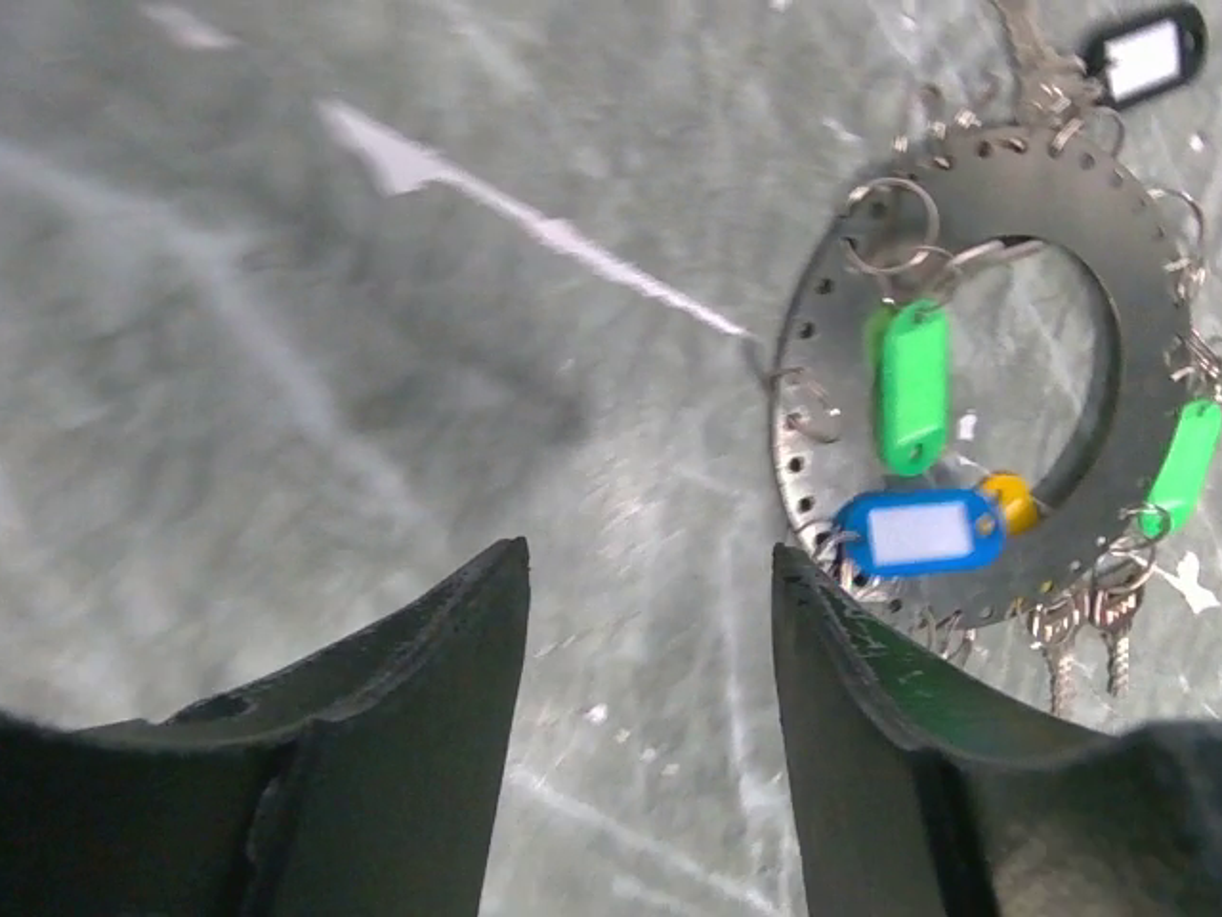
width across the blue tag seen at (930, 533): 2.2 centimetres.
